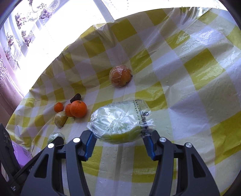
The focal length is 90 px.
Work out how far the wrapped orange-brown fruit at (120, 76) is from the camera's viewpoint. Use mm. Measured from the camera, the wrapped orange-brown fruit at (120, 76) is 216 mm away.
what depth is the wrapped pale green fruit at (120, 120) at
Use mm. The camera sees the wrapped pale green fruit at (120, 120) at a depth of 87 mm.
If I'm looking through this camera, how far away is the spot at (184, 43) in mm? Seen from the camera, the spot at (184, 43) lies at a depth of 126 mm.
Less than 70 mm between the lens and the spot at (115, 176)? No.
